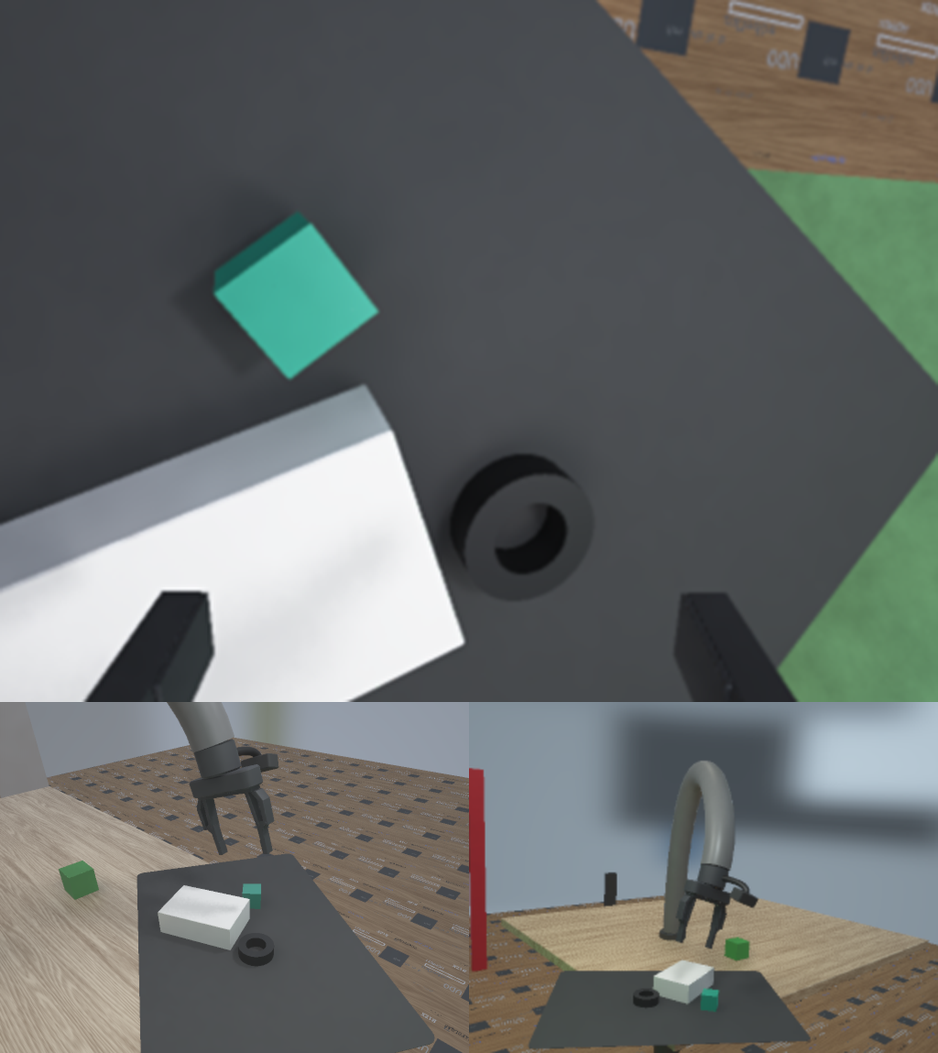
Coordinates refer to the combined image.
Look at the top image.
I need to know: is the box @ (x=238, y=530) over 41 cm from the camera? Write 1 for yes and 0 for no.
0
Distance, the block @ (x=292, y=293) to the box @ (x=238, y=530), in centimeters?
roughly 7.3 cm
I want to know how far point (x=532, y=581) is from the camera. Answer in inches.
It's roughly 11.1 in from the lens.
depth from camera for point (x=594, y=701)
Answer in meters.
Close to 0.343 m.
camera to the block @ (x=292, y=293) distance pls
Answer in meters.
Its depth is about 0.200 m.
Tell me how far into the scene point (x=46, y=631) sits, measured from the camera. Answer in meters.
Roughly 0.196 m from the viewpoint.
